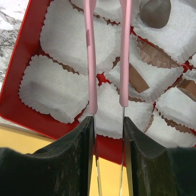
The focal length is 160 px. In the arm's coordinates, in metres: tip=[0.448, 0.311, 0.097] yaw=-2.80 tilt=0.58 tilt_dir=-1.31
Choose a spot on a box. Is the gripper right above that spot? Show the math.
Box: at (19, 61)
Where the gripper would land: (108, 98)
Error right in the picture ≈ -0.085 m
Error up in the picture ≈ 0.053 m
Picture right, in the arm's axes = (cos(yaw), sin(yaw)) = (cos(-2.80), sin(-2.80)) = (-0.942, -0.335)
Picture up, in the arm's axes = (-sin(yaw), cos(yaw)) = (0.335, -0.942)
Move = error right × picture right + error up × picture up = -0.085 × (-0.942, -0.335) + 0.053 × (0.335, -0.942) = (0.098, -0.021) m
Goal = tip + move = (0.448, 0.311) + (0.098, -0.021) = (0.546, 0.290) m
Length of the move = √(0.098² + (-0.021)²) = 0.100 m
Lined up (within 0.02 m)? 0.100 ≥ 0.02, so no
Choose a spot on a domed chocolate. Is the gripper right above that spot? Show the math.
Domed chocolate: at (156, 13)
Where the gripper would land: (108, 98)
Error right in the picture ≈ 0.053 m
Error up in the picture ≈ 0.099 m
Picture right, in the arm's axes = (cos(yaw), sin(yaw)) = (cos(-2.80), sin(-2.80)) = (-0.942, -0.335)
Picture up, in the arm's axes = (-sin(yaw), cos(yaw)) = (0.335, -0.942)
Move = error right × picture right + error up × picture up = 0.053 × (-0.942, -0.335) + 0.099 × (0.335, -0.942) = (-0.017, -0.111) m
Goal = tip + move = (0.448, 0.311) + (-0.017, -0.111) = (0.431, 0.200) m
Length of the move = √((-0.017)² + (-0.111)²) = 0.112 m
Lined up (within 0.02 m)? 0.112 ≥ 0.02, so no
